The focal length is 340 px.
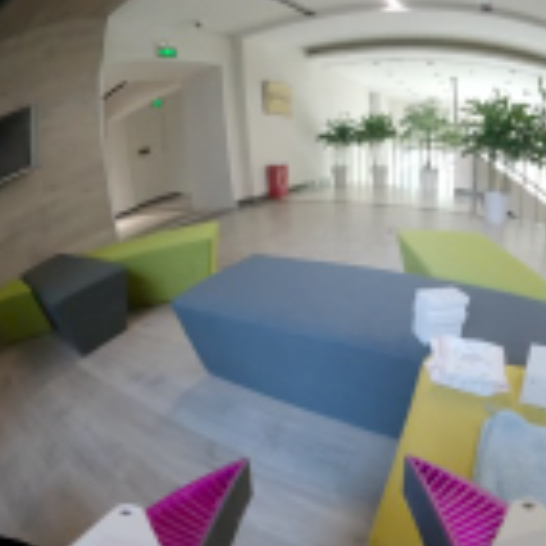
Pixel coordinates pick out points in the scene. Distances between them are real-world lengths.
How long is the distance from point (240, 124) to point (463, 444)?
5.460m

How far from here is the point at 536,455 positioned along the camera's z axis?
0.963 feet

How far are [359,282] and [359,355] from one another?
0.354 meters

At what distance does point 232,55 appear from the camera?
4729 millimetres

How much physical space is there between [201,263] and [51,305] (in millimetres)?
930

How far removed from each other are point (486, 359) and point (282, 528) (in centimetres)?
62.4

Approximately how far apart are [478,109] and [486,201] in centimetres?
120.4

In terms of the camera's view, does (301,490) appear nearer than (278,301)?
Yes

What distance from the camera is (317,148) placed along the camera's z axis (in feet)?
21.678

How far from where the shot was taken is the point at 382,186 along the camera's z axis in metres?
5.965

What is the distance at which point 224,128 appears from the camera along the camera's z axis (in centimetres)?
485.7

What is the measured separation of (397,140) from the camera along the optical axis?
227.26 inches

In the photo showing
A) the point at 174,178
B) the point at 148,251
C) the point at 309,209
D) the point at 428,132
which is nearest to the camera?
the point at 148,251

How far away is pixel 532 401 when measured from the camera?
406 millimetres

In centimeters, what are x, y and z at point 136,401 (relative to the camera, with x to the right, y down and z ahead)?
(-56.4, 48.4, 119.9)

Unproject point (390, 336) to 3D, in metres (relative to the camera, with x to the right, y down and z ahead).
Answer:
(0.280, 0.148, 0.763)

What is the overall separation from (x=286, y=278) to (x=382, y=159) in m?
5.815

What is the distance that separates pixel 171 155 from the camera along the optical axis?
22.571 ft

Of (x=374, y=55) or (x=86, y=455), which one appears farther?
(x=374, y=55)

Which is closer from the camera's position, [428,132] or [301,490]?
[301,490]

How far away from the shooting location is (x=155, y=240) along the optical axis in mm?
2110

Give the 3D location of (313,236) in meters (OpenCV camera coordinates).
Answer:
(0.379, -0.359, 3.227)

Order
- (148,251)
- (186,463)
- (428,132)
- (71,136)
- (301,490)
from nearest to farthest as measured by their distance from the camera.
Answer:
(301,490) < (186,463) < (148,251) < (71,136) < (428,132)
